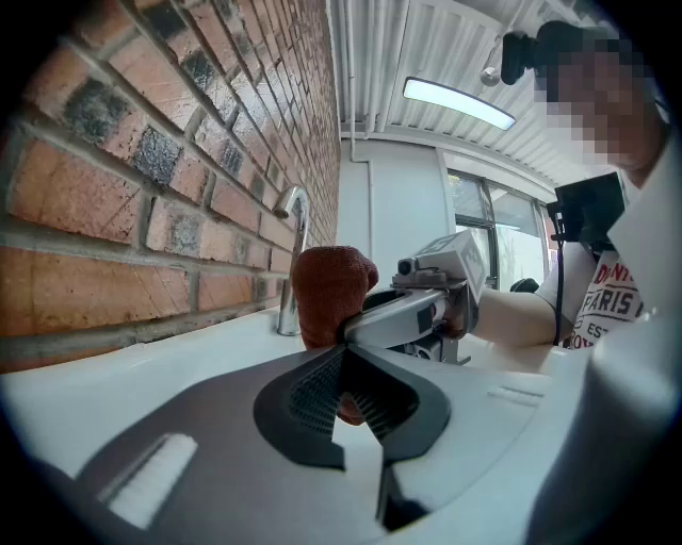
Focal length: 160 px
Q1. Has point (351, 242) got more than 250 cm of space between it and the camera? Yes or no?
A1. No

